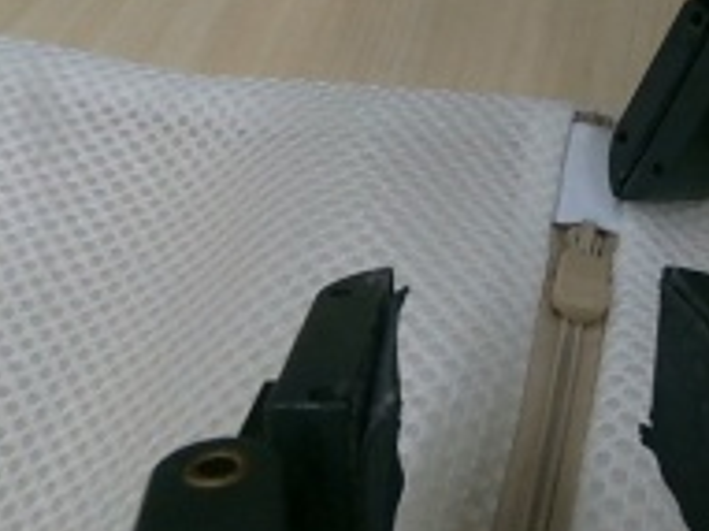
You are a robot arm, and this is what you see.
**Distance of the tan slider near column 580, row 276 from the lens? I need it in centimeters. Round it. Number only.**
16

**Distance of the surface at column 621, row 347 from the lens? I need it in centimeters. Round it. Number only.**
15

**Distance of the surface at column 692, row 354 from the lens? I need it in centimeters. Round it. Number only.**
8

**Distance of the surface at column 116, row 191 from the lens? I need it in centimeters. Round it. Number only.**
19

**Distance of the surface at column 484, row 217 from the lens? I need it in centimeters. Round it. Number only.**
17

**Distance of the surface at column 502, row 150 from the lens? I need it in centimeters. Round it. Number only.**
17

